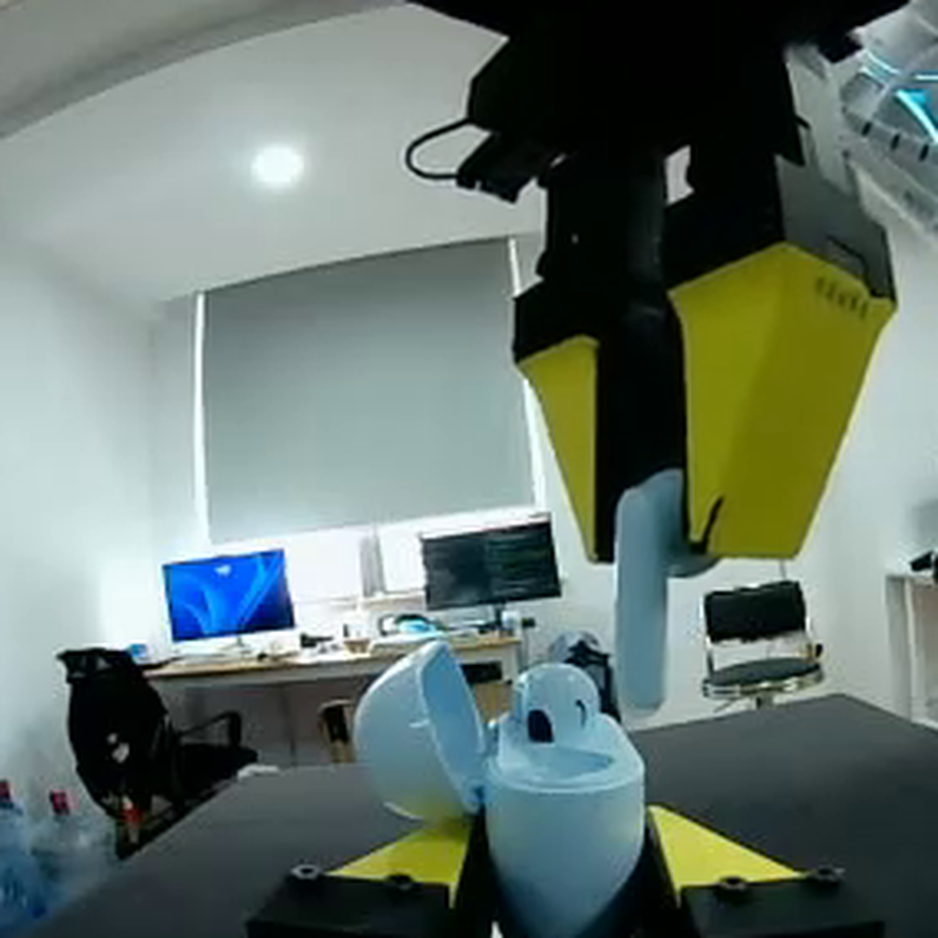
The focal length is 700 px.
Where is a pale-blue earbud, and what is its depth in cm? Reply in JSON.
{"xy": [642, 589], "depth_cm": 9.2}
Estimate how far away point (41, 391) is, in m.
2.086
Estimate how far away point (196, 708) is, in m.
2.494
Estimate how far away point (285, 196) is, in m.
2.208
